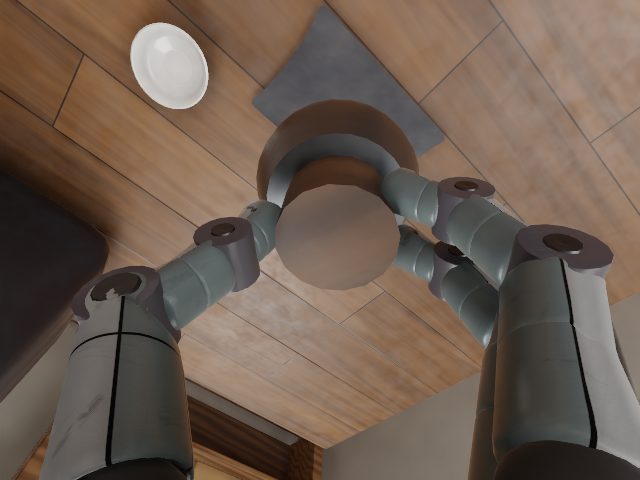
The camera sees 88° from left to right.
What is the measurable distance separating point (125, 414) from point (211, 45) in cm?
44.8

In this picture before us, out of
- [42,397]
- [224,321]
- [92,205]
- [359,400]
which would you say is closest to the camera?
[92,205]

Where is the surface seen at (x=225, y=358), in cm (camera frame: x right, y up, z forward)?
(-20.3, -25.5, 72.0)

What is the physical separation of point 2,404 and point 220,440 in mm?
1078

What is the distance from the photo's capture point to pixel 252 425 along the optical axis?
240.3 centimetres

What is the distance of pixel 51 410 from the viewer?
169.7cm

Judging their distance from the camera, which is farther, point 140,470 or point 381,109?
point 381,109

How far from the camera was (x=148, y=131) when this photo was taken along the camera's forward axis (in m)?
0.46

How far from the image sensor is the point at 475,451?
65mm

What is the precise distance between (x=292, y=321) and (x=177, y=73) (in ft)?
1.48

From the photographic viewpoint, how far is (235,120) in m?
0.45

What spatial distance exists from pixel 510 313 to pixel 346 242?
0.06 meters

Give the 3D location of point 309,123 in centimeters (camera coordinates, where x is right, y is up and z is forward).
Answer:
(-0.4, 4.6, 13.3)

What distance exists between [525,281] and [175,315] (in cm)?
8.1

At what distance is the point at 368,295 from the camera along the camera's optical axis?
603mm

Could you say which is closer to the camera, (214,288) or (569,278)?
(569,278)

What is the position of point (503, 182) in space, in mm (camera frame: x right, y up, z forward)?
(261, 82, 477)

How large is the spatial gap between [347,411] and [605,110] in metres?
0.75

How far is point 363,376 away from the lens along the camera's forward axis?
72.9 cm

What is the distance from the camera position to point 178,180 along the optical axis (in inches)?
19.70

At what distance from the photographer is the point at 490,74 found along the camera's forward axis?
40.4 cm

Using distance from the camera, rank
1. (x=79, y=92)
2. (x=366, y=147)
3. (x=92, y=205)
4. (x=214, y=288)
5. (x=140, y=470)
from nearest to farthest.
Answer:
(x=140, y=470) → (x=214, y=288) → (x=366, y=147) → (x=79, y=92) → (x=92, y=205)

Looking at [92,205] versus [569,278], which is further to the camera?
[92,205]
